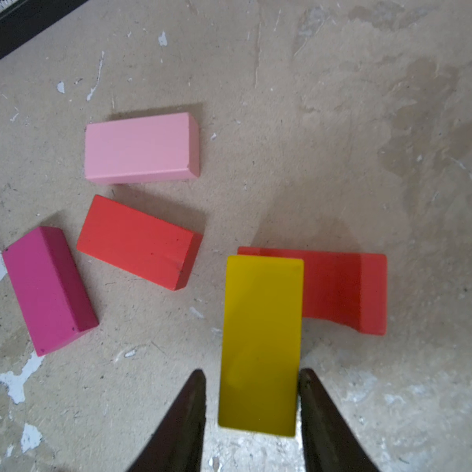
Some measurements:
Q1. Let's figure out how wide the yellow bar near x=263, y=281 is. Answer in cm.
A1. 2.7 cm

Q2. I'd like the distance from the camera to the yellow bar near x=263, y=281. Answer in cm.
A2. 9.6 cm

